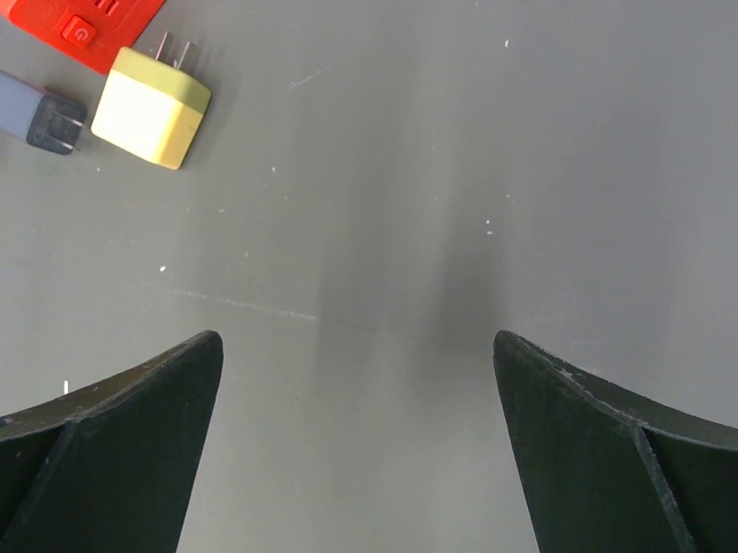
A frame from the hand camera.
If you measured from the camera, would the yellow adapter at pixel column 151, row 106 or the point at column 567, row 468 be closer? The closer one is the point at column 567, row 468.
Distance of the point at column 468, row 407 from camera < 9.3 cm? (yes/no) no
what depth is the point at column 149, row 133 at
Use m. Roughly 0.213 m from the viewpoint.
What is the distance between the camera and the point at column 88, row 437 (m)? It's roughly 0.076 m from the lens.
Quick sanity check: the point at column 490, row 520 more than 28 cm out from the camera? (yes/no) no
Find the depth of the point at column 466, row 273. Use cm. Approximately 21.7 cm.
